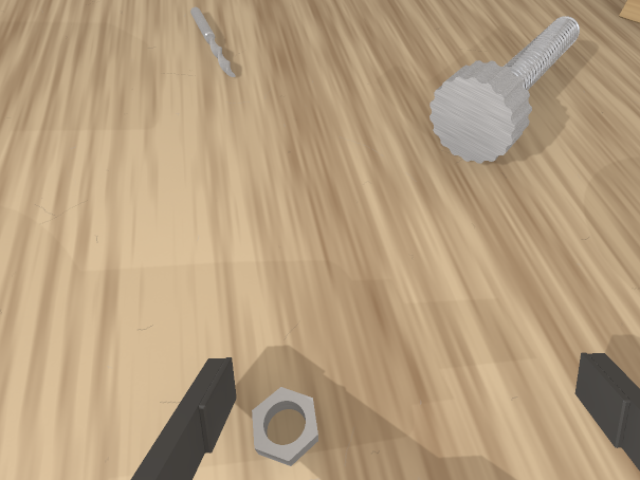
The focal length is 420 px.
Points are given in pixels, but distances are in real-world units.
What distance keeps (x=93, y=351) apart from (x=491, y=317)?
12.4 centimetres

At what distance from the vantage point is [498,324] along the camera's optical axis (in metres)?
0.136

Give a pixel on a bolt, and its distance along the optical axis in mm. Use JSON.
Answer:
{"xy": [495, 96], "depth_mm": 152}

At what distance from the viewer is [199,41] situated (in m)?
0.234

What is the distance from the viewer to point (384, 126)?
0.194 m

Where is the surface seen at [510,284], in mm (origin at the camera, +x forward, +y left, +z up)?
(144, -68, -16)

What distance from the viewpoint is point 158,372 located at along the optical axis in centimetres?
13.0

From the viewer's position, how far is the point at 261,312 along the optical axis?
140mm

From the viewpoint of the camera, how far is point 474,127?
0.546ft

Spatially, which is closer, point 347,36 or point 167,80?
point 167,80

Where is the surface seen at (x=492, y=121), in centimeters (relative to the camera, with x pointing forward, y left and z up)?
(15.9, -6.8, 4.7)

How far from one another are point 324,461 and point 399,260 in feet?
0.227

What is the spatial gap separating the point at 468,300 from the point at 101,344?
11.6 centimetres

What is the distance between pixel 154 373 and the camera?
12.9 centimetres

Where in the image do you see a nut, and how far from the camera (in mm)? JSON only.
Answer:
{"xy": [269, 411], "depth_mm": 115}

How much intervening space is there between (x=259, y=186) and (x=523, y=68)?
0.415 ft

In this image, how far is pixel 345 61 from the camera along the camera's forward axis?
0.225 meters

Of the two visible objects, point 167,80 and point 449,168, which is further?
point 167,80
